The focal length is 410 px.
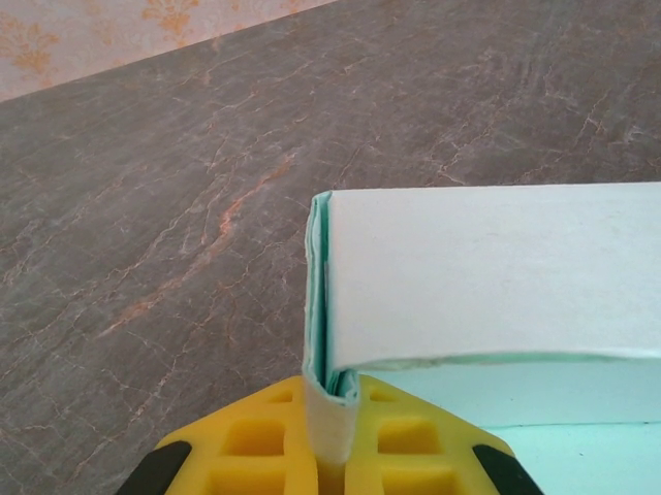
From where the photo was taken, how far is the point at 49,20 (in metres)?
0.379

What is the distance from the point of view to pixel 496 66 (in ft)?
1.255

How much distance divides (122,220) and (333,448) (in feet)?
0.869

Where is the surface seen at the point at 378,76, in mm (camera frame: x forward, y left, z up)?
(382, -50, 162)

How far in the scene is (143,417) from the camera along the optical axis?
19.4 cm

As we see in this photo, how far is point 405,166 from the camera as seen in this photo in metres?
0.298

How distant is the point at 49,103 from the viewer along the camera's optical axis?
38.5 cm

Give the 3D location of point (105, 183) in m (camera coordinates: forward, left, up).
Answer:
(0.305, 0.166, 0.049)

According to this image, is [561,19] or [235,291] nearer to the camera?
[235,291]

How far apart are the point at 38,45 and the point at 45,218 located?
215 millimetres

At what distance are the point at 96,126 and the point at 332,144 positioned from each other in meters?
0.212

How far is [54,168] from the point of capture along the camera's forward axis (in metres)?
0.319

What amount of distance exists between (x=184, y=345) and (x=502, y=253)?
189 millimetres

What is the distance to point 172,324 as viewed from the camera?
0.225m

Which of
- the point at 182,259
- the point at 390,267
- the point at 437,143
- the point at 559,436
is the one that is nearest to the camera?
the point at 390,267

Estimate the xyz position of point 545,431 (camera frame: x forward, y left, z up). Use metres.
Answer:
(0.135, -0.074, -0.062)

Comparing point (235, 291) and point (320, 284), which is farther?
point (235, 291)

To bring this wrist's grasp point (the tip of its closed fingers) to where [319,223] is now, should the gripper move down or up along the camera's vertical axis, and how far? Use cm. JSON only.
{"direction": "up", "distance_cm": 3.9}

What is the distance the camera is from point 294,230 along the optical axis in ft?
0.867

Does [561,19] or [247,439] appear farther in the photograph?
[561,19]

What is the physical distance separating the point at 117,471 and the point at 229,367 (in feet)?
0.213

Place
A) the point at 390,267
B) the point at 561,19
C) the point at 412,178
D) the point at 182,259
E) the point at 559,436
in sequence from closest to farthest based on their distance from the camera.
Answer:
1. the point at 390,267
2. the point at 559,436
3. the point at 182,259
4. the point at 412,178
5. the point at 561,19

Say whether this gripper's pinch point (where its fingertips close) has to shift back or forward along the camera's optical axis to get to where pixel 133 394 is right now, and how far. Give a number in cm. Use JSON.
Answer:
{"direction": "forward", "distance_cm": 10.8}

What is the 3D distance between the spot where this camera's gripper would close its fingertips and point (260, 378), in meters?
0.118

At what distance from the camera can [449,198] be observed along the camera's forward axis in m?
0.074

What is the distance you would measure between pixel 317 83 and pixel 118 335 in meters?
0.279

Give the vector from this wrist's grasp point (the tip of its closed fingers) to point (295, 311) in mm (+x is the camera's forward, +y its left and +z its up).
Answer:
(133, 18, -1)
